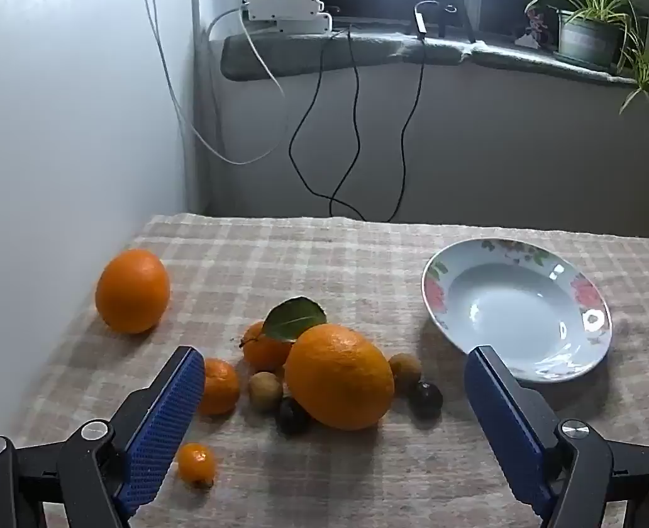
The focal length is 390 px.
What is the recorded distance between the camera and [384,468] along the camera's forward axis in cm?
21.8

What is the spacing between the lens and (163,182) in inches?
21.26

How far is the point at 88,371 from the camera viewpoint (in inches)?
10.62

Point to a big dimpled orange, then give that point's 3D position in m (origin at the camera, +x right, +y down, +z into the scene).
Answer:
(342, 377), at (0.010, 0.063, 0.211)

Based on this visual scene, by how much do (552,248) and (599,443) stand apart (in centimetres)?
41.2

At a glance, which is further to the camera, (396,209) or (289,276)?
(396,209)

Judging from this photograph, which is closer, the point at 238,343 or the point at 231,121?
the point at 238,343

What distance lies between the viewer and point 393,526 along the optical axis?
0.610ft

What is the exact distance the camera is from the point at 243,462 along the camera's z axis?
0.728 feet

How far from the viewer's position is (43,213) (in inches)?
11.28

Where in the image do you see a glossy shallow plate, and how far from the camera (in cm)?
[515,308], 32.6 cm

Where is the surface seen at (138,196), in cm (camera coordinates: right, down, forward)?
(-24.9, -8.7, 46.9)

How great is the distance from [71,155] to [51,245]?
0.093m

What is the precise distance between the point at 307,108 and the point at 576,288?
50.6 centimetres

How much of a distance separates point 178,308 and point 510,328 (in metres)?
0.296

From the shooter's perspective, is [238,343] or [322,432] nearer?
[322,432]

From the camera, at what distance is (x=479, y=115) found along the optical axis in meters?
0.619

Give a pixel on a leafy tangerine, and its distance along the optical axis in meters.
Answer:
(268, 348), 0.274 meters

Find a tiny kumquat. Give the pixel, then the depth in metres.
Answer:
(196,465), 0.201 metres

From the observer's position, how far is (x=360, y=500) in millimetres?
201

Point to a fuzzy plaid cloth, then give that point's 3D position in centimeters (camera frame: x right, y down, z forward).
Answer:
[404, 519], at (4.6, 15.1, 18.9)

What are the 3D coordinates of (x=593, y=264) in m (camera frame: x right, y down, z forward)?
(0.322, 0.004, 0.384)
